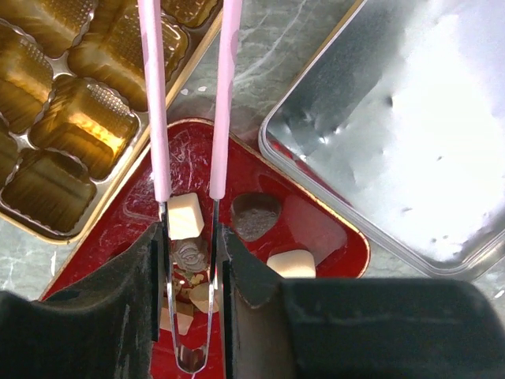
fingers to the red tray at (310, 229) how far Approx. 12.1 cm
